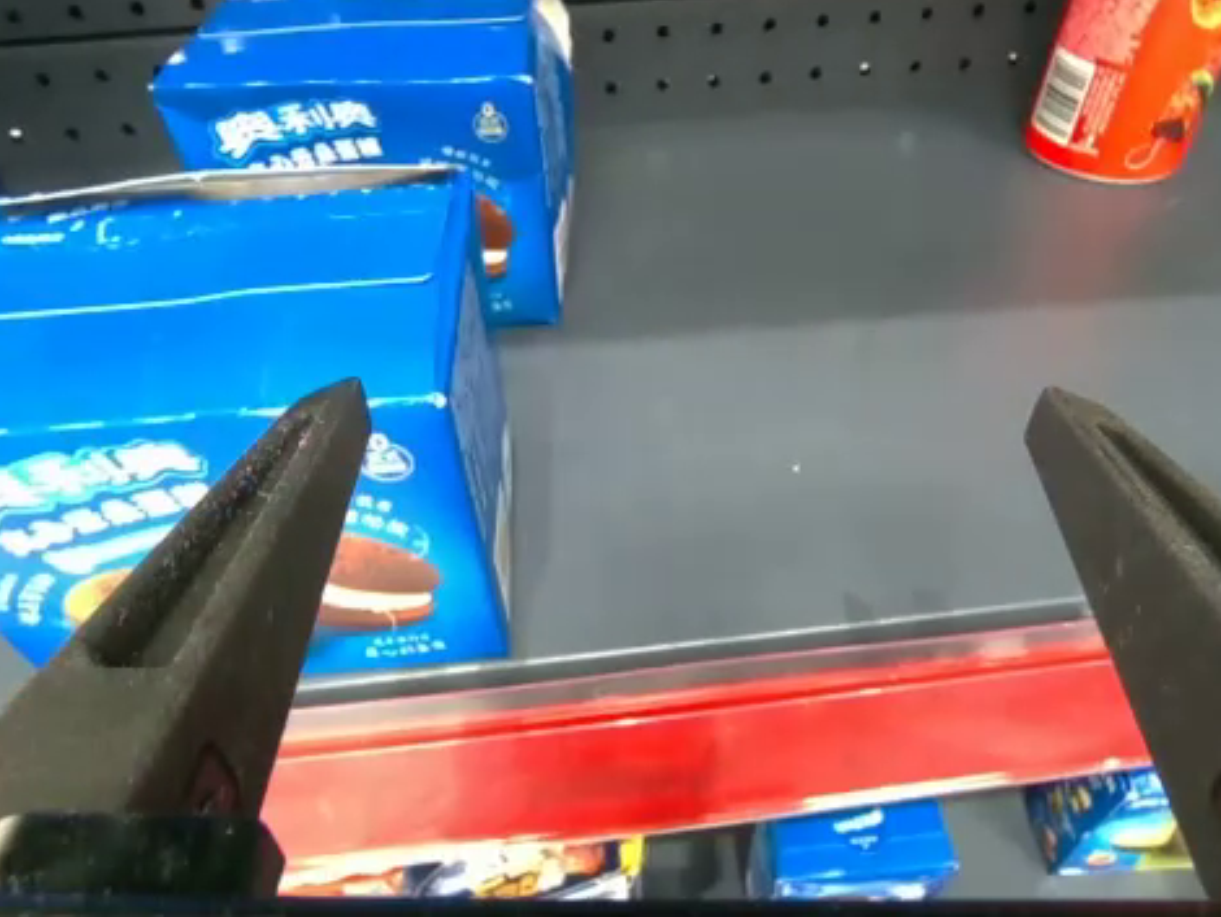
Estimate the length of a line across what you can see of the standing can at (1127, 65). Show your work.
True size ~ 6.3 cm
Opposite edges: (1054, 41), (1212, 94)
Size in the image = sqrt((1212 - 1054)**2 + (94 - 41)**2) = 167 px
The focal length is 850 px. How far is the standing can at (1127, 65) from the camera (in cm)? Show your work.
Distance = focal length * true size / size in the image = 850 * 6.3 / 167 = 32.1 cm
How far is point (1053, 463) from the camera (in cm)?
11.5
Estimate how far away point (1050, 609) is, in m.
0.21
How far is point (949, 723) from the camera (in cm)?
21.1
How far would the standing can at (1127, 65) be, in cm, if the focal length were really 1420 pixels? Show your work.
Distance = focal length * true size / size in the image = 1420 * 6.3 / 167 = 53.6 cm
